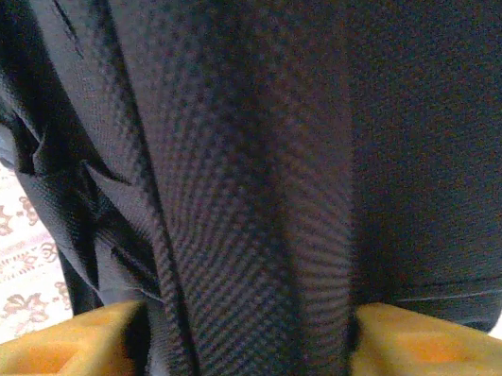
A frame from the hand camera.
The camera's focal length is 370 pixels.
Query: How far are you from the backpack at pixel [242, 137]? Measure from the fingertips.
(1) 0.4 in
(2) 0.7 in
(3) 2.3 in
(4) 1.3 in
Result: 3
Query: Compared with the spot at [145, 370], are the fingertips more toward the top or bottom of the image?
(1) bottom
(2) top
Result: 2
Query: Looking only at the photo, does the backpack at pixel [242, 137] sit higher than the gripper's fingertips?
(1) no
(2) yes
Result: 2
